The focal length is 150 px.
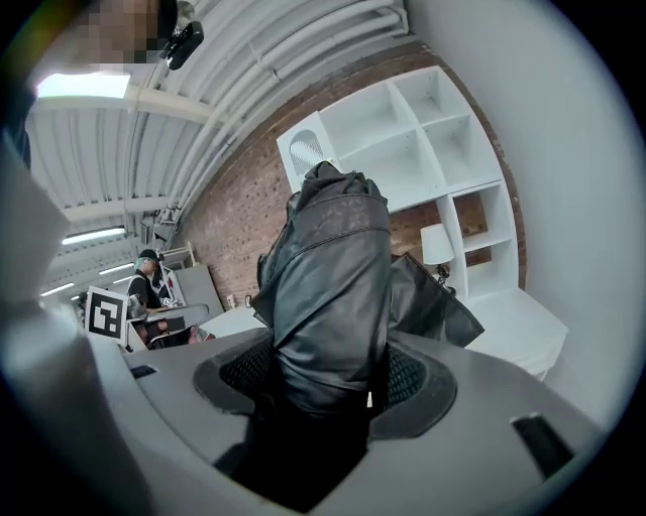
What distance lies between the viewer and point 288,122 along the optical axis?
103.8 centimetres

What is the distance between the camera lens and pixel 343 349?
2.93 inches

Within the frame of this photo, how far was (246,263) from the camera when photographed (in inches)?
63.85

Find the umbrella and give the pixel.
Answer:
(333, 273)

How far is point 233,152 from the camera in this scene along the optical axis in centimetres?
138.1

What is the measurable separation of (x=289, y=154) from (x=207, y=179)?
1.70 meters

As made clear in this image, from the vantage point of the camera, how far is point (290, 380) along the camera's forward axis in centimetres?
7.9

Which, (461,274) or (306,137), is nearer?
(461,274)

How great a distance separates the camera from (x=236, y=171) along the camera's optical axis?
55.32 inches

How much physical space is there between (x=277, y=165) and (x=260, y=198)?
13.18 inches

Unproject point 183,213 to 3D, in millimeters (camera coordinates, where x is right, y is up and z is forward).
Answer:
(-2636, 799, 2213)

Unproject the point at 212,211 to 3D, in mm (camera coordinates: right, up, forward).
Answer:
(-1499, 601, 1752)

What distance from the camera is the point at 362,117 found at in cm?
72.1

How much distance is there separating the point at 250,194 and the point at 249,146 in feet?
1.65

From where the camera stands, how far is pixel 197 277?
6.098 ft

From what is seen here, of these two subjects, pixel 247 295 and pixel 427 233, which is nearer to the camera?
pixel 427 233

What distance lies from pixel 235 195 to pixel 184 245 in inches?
90.14

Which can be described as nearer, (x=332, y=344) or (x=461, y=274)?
(x=332, y=344)
